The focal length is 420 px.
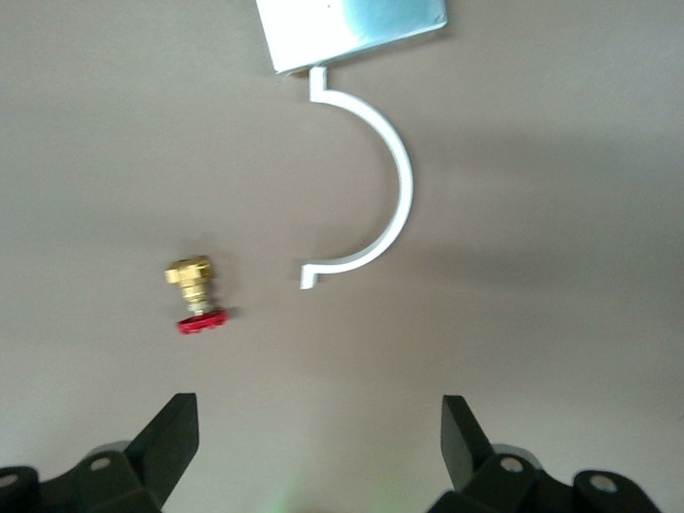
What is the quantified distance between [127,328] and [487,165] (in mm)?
422

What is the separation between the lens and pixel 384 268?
414mm

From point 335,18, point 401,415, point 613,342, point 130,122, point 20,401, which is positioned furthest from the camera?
point 20,401

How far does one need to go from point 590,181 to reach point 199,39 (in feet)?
1.188

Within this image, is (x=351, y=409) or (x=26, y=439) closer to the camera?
(x=351, y=409)

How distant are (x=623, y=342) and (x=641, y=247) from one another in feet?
0.341

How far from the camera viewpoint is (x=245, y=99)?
1.200ft

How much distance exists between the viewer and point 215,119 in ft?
1.229

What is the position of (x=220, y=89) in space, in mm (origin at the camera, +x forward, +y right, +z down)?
(364, -110, -152)

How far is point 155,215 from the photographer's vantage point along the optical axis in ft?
1.361

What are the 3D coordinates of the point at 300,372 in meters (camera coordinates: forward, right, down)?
(0.471, -0.051, 0.127)

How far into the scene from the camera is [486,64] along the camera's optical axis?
337mm

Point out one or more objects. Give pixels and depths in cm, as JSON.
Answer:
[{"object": "red handle", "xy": [202, 322], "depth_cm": 41.5}]

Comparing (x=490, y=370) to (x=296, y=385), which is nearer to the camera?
(x=490, y=370)

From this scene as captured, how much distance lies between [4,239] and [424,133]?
0.451 m

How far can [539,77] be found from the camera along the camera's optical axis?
33.7cm

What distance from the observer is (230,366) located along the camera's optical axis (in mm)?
477

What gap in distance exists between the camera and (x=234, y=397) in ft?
1.619
